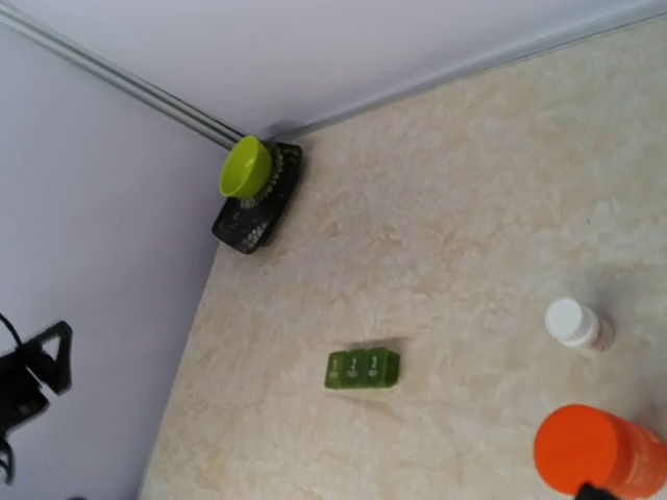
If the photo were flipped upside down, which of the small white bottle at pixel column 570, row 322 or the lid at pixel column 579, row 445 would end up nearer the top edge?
the lid
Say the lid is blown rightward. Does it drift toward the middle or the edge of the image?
the edge
